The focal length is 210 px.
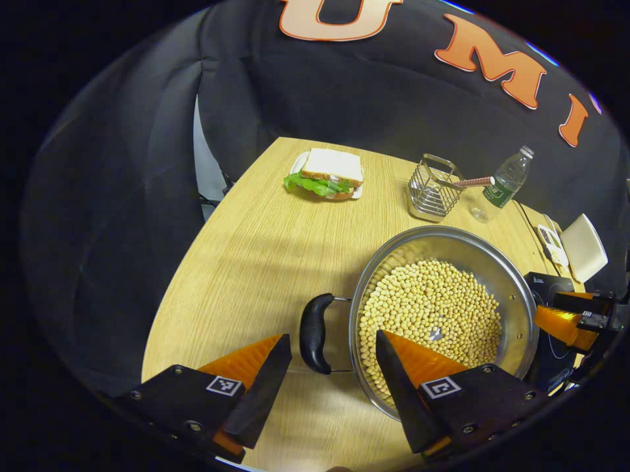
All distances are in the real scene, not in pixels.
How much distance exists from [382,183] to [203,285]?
395mm

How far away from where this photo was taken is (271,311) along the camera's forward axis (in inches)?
8.94

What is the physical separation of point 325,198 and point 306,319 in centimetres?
26.0

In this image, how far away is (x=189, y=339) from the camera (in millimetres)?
188

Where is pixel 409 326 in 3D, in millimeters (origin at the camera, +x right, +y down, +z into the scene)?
(112, 124, 212)

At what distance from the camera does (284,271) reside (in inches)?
10.41

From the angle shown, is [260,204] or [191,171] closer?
[260,204]

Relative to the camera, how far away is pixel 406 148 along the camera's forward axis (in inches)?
19.59

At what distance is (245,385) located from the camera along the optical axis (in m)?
0.071

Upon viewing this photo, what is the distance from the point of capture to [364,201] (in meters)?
0.370

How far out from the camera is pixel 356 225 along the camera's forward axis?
0.329 m

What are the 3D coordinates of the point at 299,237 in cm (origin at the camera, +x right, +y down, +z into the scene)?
(-2.2, 0.3, 30.3)

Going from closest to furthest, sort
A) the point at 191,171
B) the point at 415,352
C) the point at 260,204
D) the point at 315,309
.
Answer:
the point at 415,352, the point at 315,309, the point at 260,204, the point at 191,171

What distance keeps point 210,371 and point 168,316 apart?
0.604 ft

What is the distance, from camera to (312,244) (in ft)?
0.970

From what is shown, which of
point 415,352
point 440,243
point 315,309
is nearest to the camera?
point 415,352

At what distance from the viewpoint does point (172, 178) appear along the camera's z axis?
49.1cm

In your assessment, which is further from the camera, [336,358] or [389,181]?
[389,181]

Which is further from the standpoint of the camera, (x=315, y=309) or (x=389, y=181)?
(x=389, y=181)

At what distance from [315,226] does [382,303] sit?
0.163 m

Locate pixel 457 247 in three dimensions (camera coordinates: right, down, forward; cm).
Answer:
(19.3, 1.7, 23.7)

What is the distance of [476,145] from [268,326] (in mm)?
669

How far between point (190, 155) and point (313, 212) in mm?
471
